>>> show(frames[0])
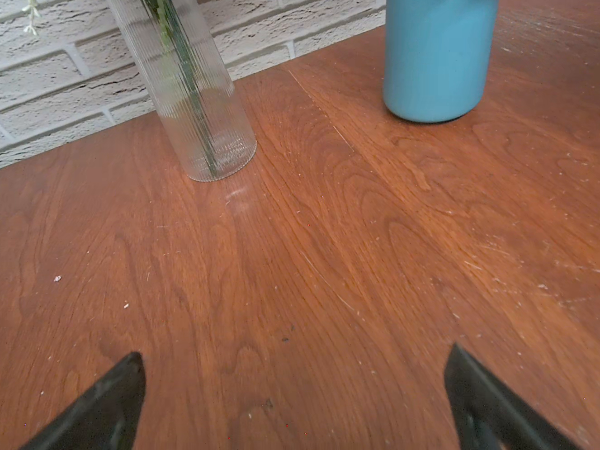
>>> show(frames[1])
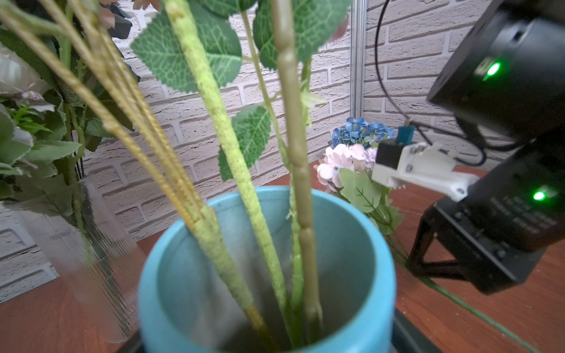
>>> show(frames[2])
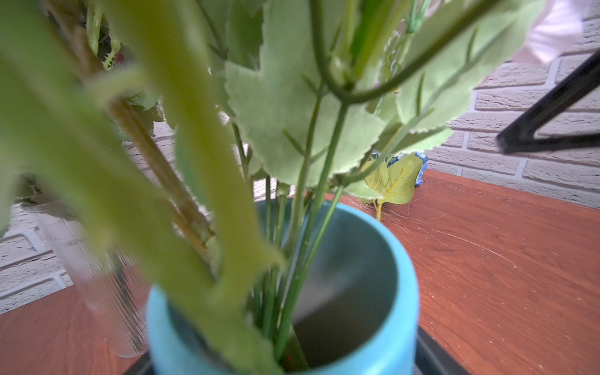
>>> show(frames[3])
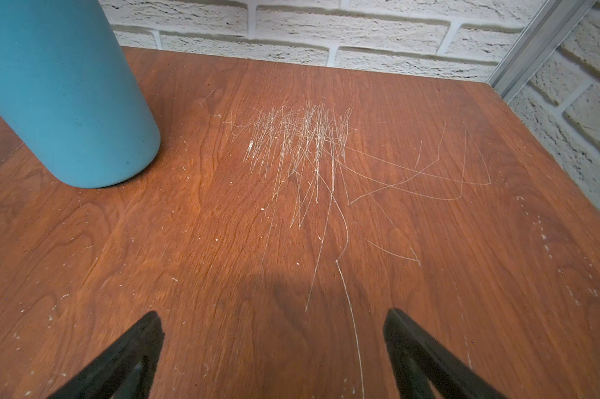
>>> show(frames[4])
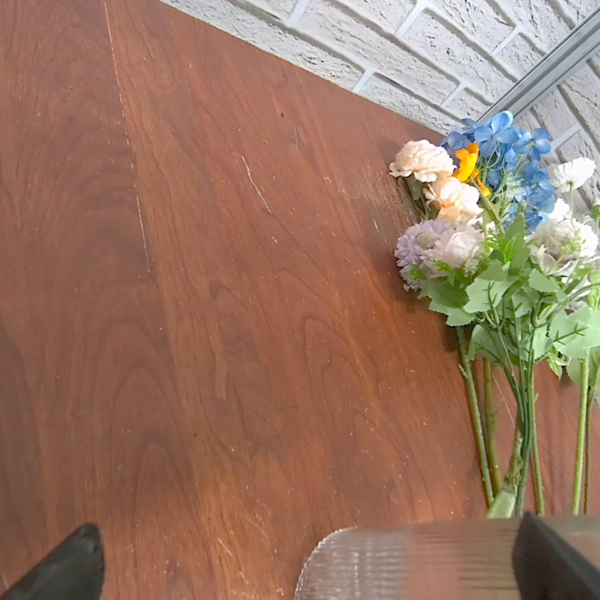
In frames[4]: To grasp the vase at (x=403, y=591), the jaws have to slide right.
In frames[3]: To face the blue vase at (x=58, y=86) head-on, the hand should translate 6 inches to the left and 3 inches up.
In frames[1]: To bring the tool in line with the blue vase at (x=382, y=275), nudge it right.
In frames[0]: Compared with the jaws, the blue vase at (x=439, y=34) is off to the right.
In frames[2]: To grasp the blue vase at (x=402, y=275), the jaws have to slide right.
